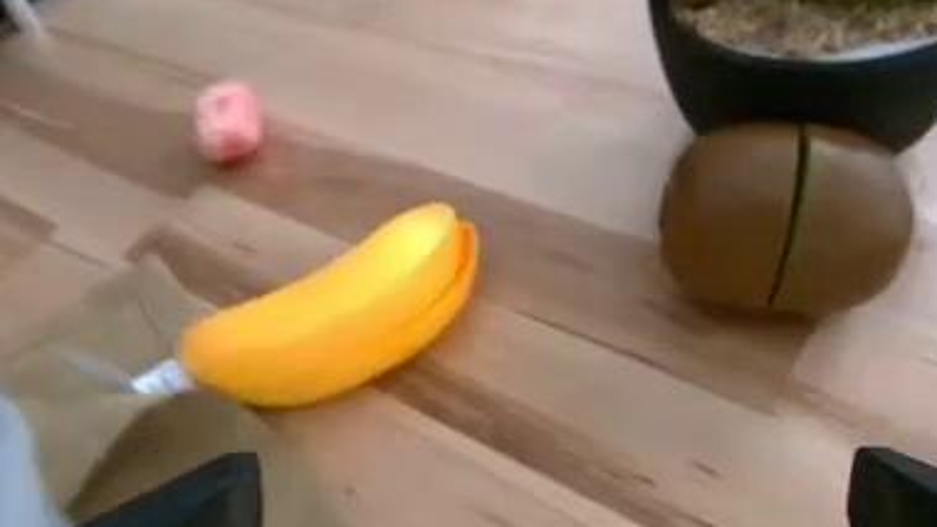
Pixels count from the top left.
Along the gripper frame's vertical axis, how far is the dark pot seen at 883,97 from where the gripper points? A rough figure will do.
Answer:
Up: 4cm
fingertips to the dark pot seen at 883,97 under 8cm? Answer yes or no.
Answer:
No
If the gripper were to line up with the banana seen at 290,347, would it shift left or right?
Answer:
Left
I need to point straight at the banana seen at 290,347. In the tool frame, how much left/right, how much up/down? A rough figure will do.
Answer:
Left: 7cm, then down: 2cm
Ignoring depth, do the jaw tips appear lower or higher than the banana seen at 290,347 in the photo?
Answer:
Lower
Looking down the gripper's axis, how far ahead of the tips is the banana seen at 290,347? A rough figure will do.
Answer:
11cm
